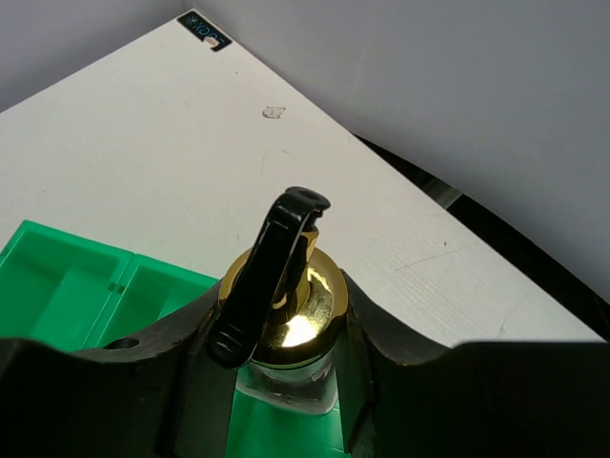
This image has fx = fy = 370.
Of the two, pixel (467, 91) and pixel (204, 81), which one is farther back?

pixel (204, 81)

depth check: pixel (239, 58) beyond pixel (394, 207)?

yep

Tell me the distance between pixel (467, 91) and pixel (239, 58). [inches]

13.6

In this picture, how far from the camera is pixel (60, 88) in inches?

21.3

What's the as-the-crow-flies distance from pixel (394, 207) to pixel (16, 249) in inches?

15.2

Work out how far pixel (16, 249) is from the camera's viewpoint. [inches]

13.4

How far back from the lens is pixel (442, 209) in inches?

17.1

